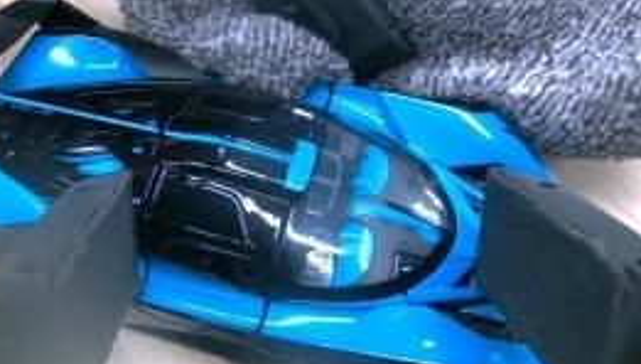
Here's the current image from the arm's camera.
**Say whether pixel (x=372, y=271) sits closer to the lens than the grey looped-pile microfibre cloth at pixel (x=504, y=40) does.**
yes

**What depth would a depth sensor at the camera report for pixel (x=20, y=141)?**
approx. 0.111 metres

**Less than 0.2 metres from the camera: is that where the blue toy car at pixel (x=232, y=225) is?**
yes

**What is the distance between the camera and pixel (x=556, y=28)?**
approx. 0.122 metres

